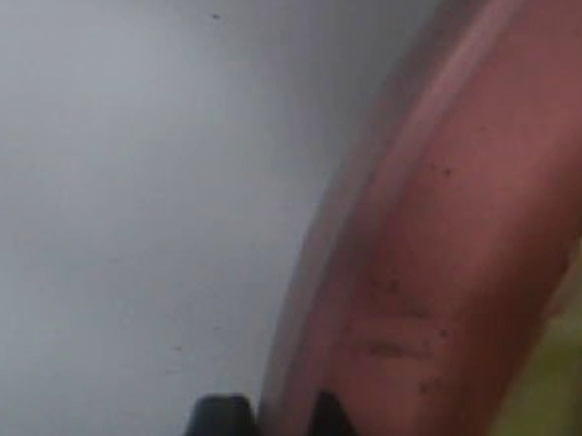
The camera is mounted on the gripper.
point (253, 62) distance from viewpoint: 9 inches
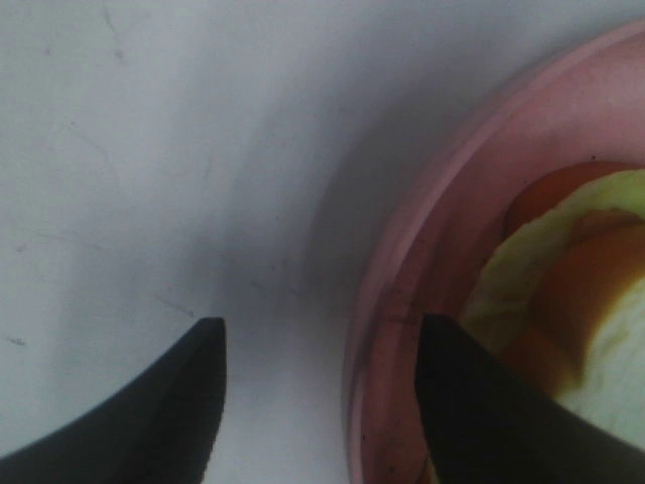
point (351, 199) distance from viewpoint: 6 inches
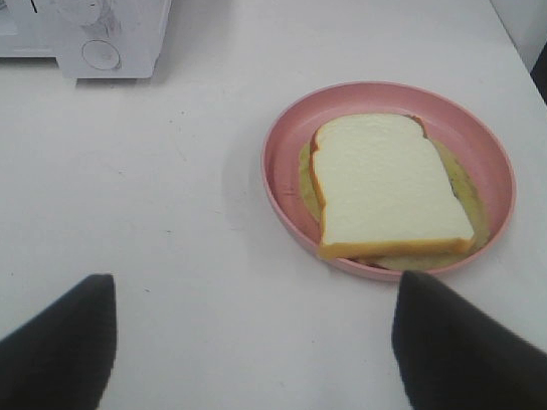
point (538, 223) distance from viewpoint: 17 inches
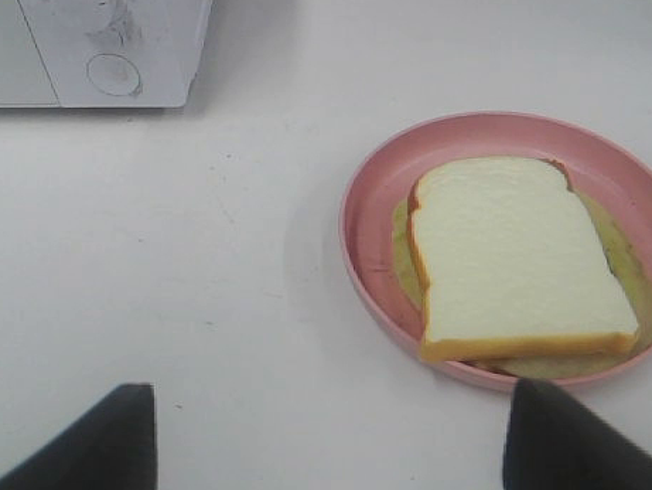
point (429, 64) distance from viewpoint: 23 inches
